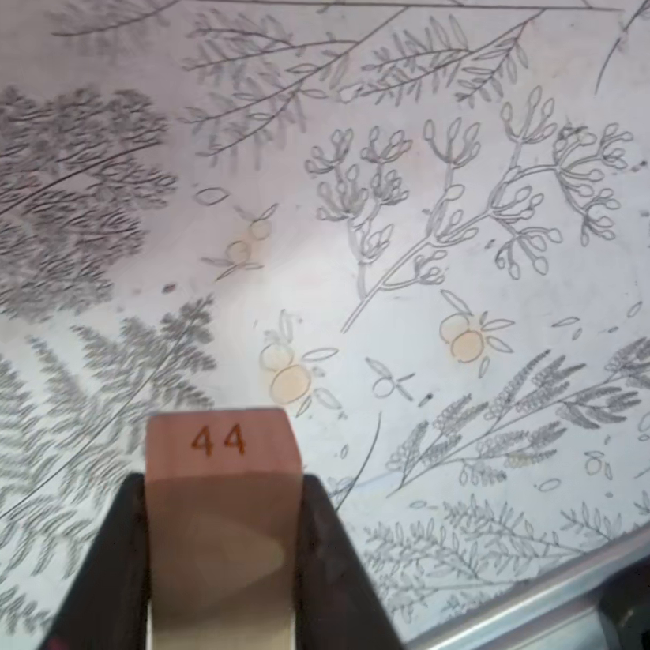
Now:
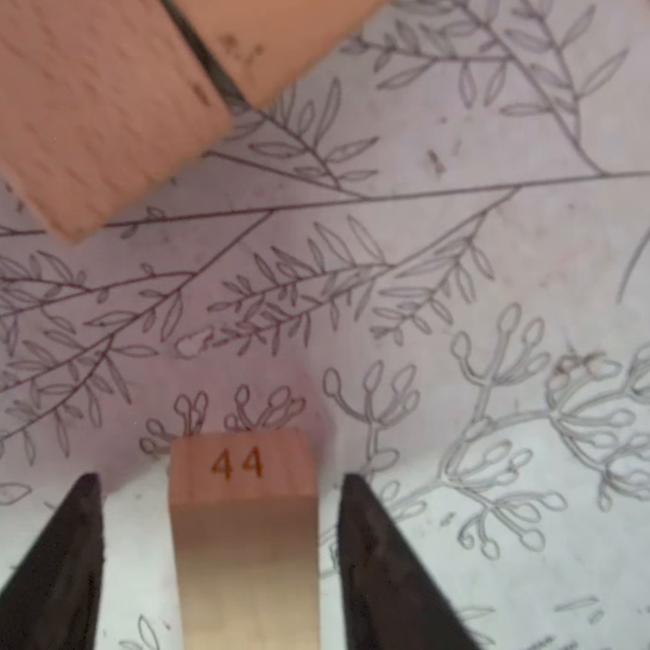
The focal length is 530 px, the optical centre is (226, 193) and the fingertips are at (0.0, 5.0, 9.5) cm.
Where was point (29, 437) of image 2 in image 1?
[235, 152]
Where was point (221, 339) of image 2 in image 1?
[367, 91]
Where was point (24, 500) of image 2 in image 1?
[222, 202]
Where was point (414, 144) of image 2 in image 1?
out of view
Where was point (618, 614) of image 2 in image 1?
[590, 332]
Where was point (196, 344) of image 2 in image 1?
[351, 93]
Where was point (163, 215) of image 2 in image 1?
[344, 1]
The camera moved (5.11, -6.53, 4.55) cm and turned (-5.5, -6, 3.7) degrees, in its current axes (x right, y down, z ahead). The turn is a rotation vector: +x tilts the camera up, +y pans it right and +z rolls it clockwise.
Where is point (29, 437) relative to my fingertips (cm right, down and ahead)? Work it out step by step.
Match in image 1: (235, 152)
Lens distortion: small
Corrected for the turn = (235, 152) rotated by (5.5, 6, -3.7) degrees = (287, 97)
Shift in y = 97 − 437 = -340 px
Pixels from centre = 97 − 193 = -96 px
Depth = (focal length × move down − pixels from centre × move ahead) / shift = (530 × (-6.53) − (-96) × 4.55) / (-340) = (-3460.9 − (-436.8)) / (-340) = -3024.1 / (-340) = 8.9 cm
Right of the camera ≈ -3.3 cm
Down from the camera ≈ 3.8 cm
From the fingertips = (right, down, depth) − fingertips = (-3.3, 3.8, 8.9) − (0.0, 5.0, 9.5) = (-3.3, -1.2, -0.6) cm
Between the fingers? maybe
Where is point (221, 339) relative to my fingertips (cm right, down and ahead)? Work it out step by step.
Match in image 1: (367, 91)
Lens distortion: small
Corrected for the turn = (367, 91) rotated by (5.5, 6, -3.7) degrees = (424, 21)
Shift in y = 21 − 339 = -318 px
Pixels from centre = 21 − 193 = -172 px
Depth = (focal length × move down − pixels from centre × move ahead) / shift = (530 × (-6.53) − (-172) × 4.55) / (-318) = (-3460.9 − (-782.6)) / (-318) = -2678.3 / (-318) = 8.4 cm
Right of the camera = (x − centre x) × depth / focal length = (221 − 226) × 8.4 / 530 = -0.1 cm
Down from the camera = (y − centre y) × depth / focal length = (339 − 193) × 8.4 / 530 = 2.3 cm
From the fingertips = (right, down, depth) − fingertips = (-0.1, 2.3, 8.4) − (0.0, 5.0, 9.5) = (-0.1, -2.7, -1.1) cm
Between the fingers? no
